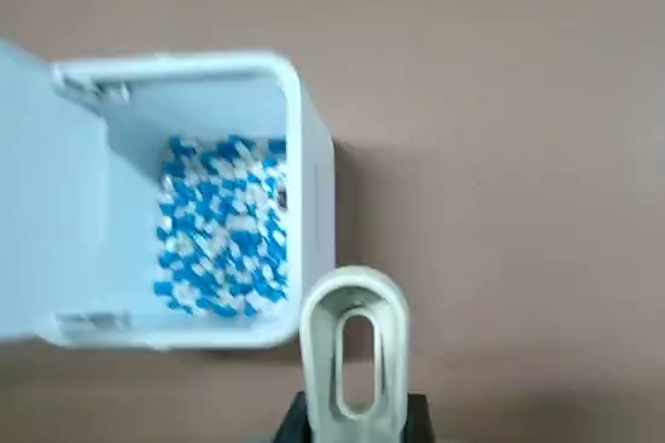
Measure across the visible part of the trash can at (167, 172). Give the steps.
True size ≈ 15.2 cm
Edge pixels: (167, 54), (167, 348)
Apparent size = 348 − 54 = 294 px
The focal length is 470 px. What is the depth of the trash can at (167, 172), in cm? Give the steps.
Distance = focal length × true size ÷ apparent size = 470 × 15.2 ÷ 294 = 24.3 cm
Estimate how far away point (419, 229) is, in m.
0.351
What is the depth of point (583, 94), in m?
0.344
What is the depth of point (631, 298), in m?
0.338
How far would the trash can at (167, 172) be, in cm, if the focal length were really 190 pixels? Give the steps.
Distance = focal length × true size ÷ apparent size = 190 × 15.2 ÷ 294 = 9.8 cm
